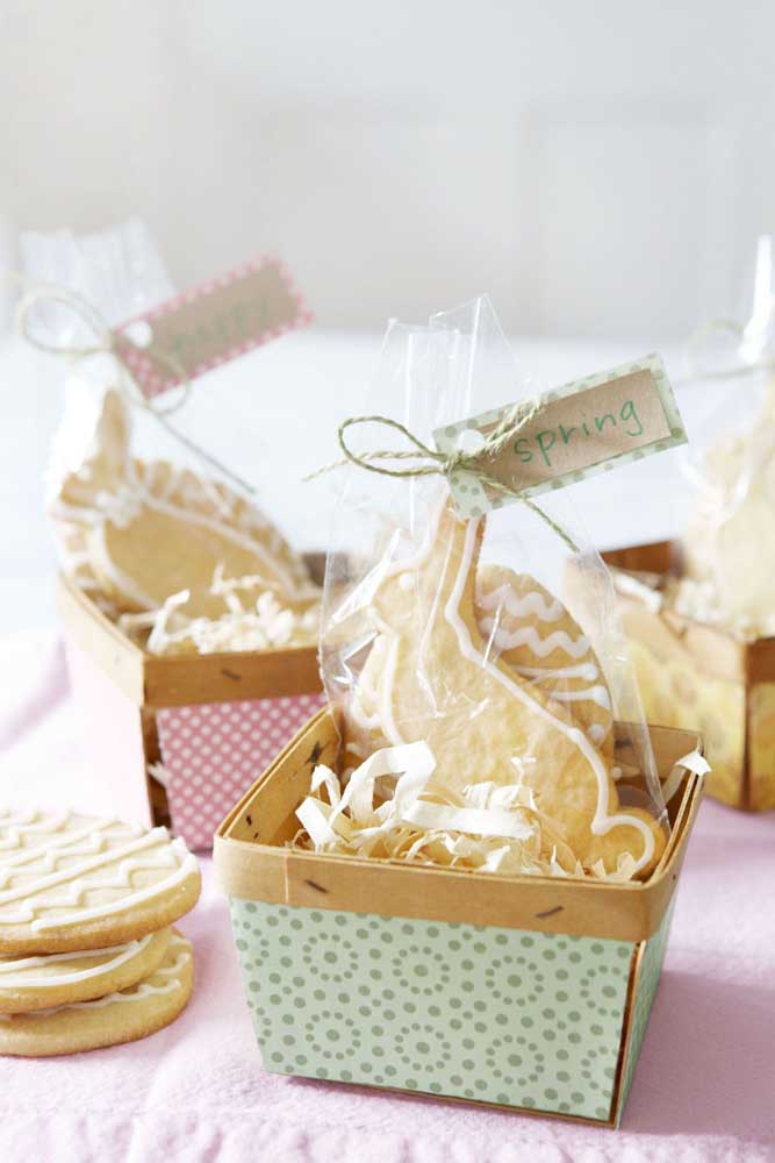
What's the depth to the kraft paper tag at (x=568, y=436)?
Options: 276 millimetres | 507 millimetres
507 millimetres
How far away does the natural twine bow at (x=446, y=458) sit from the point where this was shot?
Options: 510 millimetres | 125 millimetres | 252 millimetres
510 millimetres
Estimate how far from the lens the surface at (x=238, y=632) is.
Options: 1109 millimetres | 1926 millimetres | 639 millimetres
639 millimetres
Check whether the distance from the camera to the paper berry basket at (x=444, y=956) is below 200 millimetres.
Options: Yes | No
No
